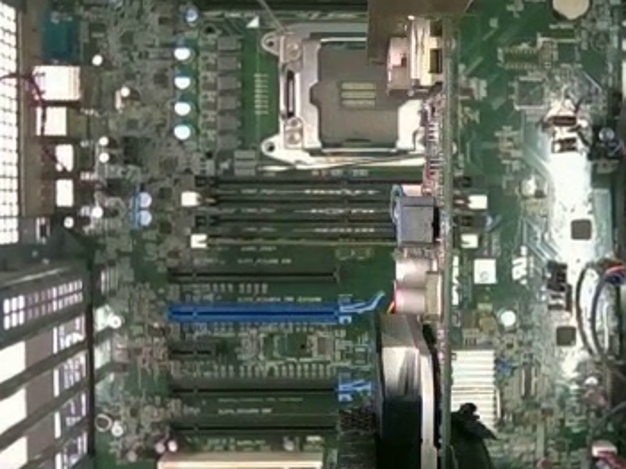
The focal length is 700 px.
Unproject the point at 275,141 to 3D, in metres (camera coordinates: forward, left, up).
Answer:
(0.375, 0.019, 0.049)

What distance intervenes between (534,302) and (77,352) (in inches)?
9.46

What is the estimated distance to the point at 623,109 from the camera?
14.30 inches

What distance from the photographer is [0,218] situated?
33.4 cm

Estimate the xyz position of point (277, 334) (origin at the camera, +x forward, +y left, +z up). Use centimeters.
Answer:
(38.2, 1.8, -5.3)

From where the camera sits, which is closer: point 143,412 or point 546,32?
point 546,32

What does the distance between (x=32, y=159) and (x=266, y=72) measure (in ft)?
0.408

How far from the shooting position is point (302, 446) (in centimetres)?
38.2

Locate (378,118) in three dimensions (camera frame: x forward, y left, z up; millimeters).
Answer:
(370, -35, 61)

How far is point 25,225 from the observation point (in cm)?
35.5

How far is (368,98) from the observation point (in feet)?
1.213

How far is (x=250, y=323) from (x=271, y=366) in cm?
2.6

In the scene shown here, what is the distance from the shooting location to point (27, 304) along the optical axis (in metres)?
0.314

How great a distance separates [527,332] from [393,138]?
12.8 centimetres

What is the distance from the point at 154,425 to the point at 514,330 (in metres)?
0.201

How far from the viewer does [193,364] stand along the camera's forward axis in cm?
38.5

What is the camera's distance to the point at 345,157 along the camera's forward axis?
37.3 cm

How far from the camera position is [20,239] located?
0.350 meters

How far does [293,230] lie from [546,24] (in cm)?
17.6
